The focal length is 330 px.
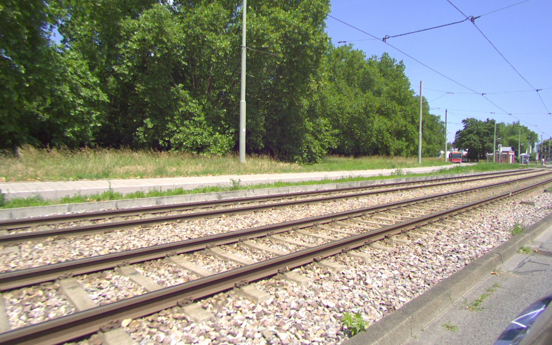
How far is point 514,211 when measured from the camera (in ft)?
29.6

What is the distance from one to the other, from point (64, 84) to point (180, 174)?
10100 mm

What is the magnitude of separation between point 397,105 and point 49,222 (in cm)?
6071

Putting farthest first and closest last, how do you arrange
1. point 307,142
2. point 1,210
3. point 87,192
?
point 307,142 → point 87,192 → point 1,210

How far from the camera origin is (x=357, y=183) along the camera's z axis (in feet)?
49.7

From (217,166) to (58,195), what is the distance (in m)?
9.00

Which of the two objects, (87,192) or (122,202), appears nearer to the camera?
(122,202)

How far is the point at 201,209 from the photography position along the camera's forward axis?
26.7ft

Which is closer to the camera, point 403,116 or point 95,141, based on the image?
point 95,141

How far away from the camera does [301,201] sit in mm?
8836

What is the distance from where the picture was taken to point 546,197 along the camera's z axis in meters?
12.5

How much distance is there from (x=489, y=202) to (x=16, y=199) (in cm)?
1232

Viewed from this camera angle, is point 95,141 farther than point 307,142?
No

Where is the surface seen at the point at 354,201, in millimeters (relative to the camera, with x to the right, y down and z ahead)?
(2237, 808, 9582)

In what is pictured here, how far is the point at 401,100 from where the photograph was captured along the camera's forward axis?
70.5 meters

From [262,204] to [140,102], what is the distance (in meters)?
20.1

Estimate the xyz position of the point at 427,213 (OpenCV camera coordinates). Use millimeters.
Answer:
(3717, 957, 8369)

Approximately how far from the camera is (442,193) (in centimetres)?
1196

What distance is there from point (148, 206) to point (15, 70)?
1133cm

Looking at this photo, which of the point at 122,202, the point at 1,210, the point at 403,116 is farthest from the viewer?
the point at 403,116

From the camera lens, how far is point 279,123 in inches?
1172

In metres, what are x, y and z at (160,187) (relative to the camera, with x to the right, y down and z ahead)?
(-3.68, 0.46, 10.28)

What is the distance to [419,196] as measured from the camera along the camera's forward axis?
12.0 m
